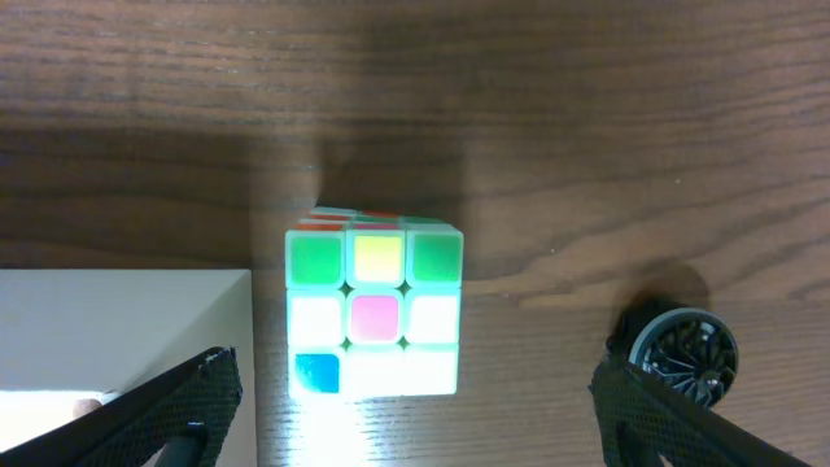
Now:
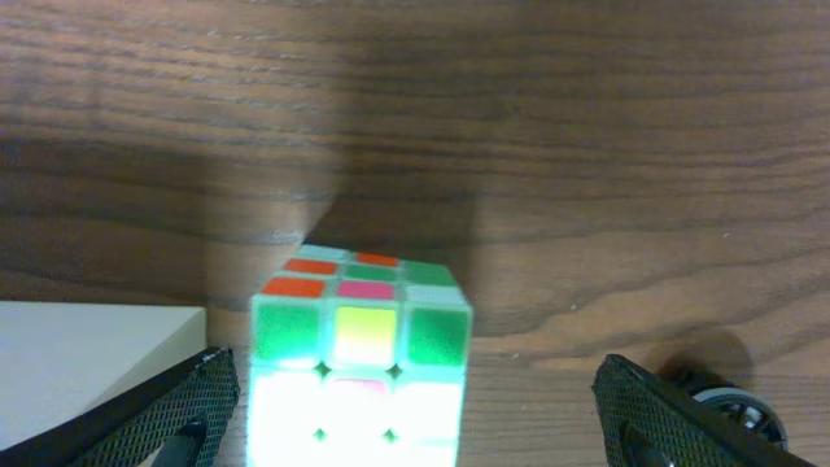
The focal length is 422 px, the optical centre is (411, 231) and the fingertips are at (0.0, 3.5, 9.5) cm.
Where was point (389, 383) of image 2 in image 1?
[400, 298]
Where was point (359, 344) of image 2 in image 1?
[374, 266]
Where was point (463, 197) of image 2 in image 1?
[451, 160]
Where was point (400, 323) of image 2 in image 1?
[405, 247]
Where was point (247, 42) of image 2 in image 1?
[260, 36]
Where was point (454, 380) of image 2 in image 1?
[452, 293]
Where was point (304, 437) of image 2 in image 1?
[333, 348]
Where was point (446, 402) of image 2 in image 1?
[447, 312]
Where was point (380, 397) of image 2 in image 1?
[393, 309]
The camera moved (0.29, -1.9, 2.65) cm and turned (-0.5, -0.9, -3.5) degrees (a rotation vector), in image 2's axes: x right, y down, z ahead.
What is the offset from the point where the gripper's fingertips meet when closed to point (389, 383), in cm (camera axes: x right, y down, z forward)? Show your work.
Match in image 1: (400, 298)
Lens distortion: small
Without the rotation = (400, 298) rotated by (0.5, 0.9, 3.5) degrees = (403, 294)
Disparity in y = 294 - 383 = -89 px
Pixels from centre = 294 - 231 = 63 px
Depth = (focal length * move down - pixels from centre * move ahead) / disparity = (422 * (-1.9) - 63 * 2.65) / (-89) = (-801.8 - 166.95) / (-89) = -968.75 / (-89) = 10.9 cm
Right of the camera = (x - centre x) * depth / focal length = (389 - 411) * 10.9 / 422 = -0.6 cm
Down from the camera = (y - centre y) * depth / focal length = (383 - 231) * 10.9 / 422 = 3.9 cm
Offset = (right, down, depth) - fingertips = (-0.6, 3.9, 10.9) - (0.0, 3.5, 9.5) = (-0.6, 0.4, 1.4) cm
Would the fingertips close on that exact spot? maybe
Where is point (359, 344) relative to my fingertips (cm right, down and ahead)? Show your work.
Match in image 1: (374, 266)
Lens distortion: small
Without the rotation = (374, 266) rotated by (0.5, 0.9, 3.5) degrees = (379, 260)
Disparity in y = 260 - 344 = -84 px
Pixels from centre = 260 - 231 = 29 px
Depth = (focal length * move down - pixels from centre * move ahead) / disparity = (422 * (-1.9) - 29 * 2.65) / (-84) = (-801.8 - 76.85) / (-84) = -878.65 / (-84) = 10.5 cm
Right of the camera = (x - centre x) * depth / focal length = (359 - 411) * 10.5 / 422 = -1.3 cm
Down from the camera = (y - centre y) * depth / focal length = (344 - 231) * 10.5 / 422 = 2.8 cm
Offset = (right, down, depth) - fingertips = (-1.3, 2.8, 10.5) - (0.0, 3.5, 9.5) = (-1.3, -0.7, 1.0) cm
Would the fingertips close on that exact spot? maybe
